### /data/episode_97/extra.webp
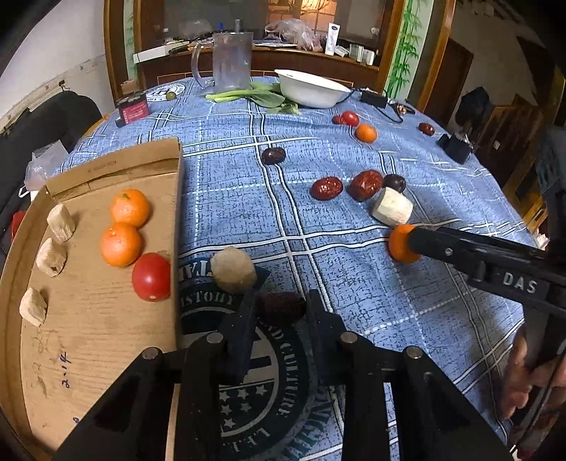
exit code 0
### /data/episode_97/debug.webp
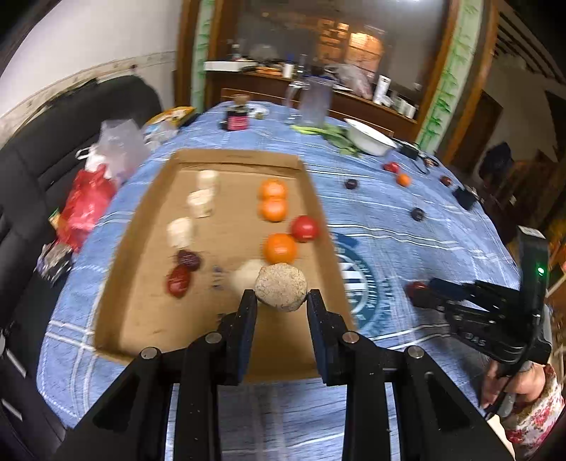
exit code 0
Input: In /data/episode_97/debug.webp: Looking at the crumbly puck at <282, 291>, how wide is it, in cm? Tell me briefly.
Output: Roughly 2.9 centimetres.
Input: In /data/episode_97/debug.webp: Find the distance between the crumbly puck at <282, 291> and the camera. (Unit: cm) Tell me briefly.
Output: It's about 11.4 centimetres away.
